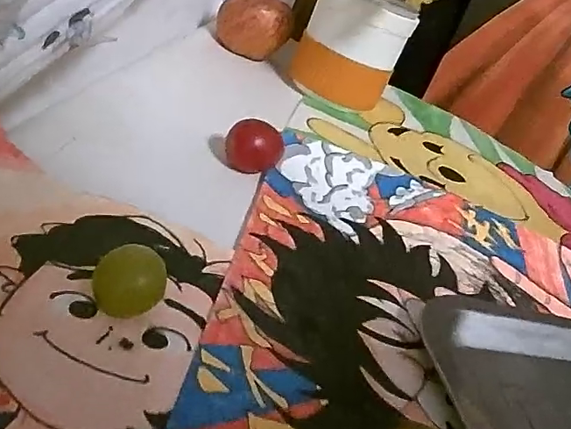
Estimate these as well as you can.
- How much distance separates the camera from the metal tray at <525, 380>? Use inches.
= 11
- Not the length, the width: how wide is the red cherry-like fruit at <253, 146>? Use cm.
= 3
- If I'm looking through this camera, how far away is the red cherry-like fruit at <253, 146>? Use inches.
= 14
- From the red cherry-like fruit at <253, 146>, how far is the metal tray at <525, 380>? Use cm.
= 19
